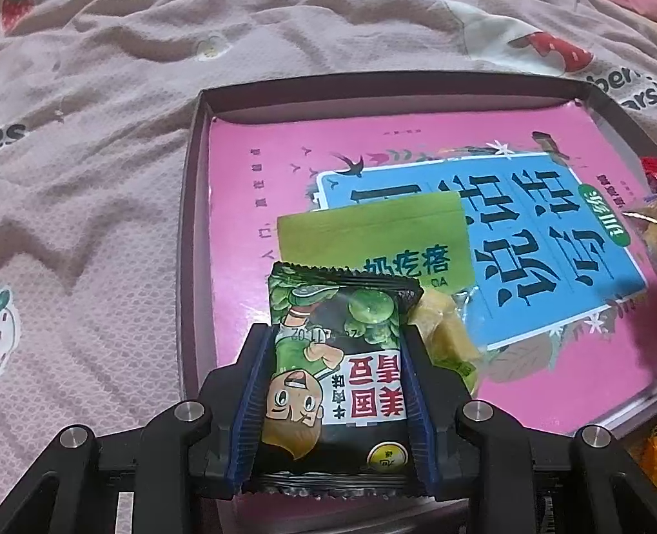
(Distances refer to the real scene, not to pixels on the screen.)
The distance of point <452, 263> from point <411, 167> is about 3.1 inches.
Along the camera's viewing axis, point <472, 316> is 6.4 inches out.
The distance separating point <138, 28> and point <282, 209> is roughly 9.3 inches.
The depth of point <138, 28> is 10.6 inches.
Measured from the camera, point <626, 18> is 14.5 inches away.
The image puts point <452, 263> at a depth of 6.3 inches.
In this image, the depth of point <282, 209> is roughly 7.6 inches.
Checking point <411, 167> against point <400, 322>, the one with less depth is point <400, 322>.
